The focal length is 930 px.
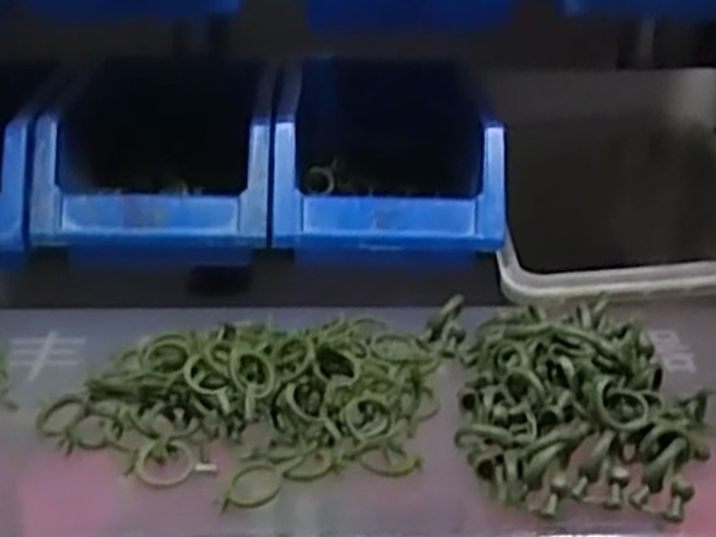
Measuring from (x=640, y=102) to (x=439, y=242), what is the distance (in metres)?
0.238

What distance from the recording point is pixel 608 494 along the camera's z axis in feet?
1.144

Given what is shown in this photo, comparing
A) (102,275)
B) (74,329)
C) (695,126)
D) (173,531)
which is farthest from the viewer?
(102,275)

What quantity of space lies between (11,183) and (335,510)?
0.253m

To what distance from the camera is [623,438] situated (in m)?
0.361

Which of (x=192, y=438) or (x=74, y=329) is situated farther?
(x=74, y=329)

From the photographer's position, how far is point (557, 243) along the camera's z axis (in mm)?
683

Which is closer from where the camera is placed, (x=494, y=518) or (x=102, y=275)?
(x=494, y=518)

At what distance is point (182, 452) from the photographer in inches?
14.63

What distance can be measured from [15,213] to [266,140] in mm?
133

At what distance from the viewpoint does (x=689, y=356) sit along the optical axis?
441 mm

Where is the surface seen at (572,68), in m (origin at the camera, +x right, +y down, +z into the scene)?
(0.150, -0.140, 0.647)

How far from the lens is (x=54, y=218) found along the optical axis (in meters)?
0.479

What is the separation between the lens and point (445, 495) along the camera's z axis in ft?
1.172

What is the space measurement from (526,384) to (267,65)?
303 millimetres

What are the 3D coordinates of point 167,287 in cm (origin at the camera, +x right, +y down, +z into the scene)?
(-14.6, 1.4, 71.7)

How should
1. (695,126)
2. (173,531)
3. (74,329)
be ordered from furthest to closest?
1. (695,126)
2. (74,329)
3. (173,531)

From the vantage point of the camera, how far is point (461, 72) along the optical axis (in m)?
0.610

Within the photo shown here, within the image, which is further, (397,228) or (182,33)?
(182,33)

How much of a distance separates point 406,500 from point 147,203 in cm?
21.8

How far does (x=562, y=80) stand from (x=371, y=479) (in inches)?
15.19

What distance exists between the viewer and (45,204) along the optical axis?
0.480 metres

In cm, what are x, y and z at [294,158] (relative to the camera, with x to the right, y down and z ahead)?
(-3.3, -5.7, 48.6)
